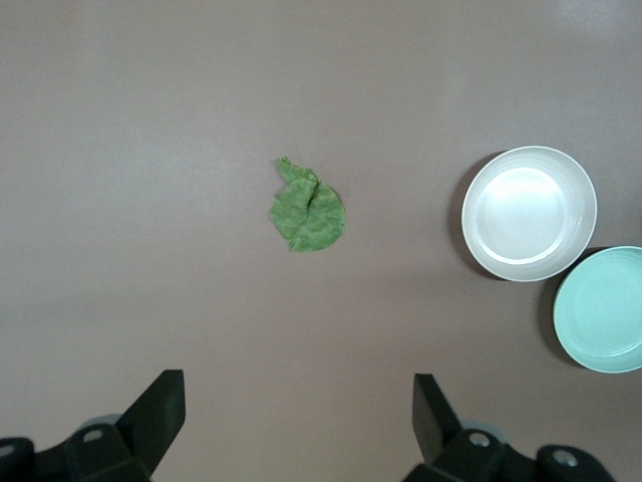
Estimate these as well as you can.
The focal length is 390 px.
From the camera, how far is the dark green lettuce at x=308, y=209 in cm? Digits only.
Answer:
58.1
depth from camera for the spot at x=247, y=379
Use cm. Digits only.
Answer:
61.8
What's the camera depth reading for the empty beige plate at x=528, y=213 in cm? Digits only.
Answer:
57.7
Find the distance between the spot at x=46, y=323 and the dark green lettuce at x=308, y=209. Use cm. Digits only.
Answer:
44.9
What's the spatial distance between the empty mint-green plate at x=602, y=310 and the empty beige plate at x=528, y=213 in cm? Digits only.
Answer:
19.9
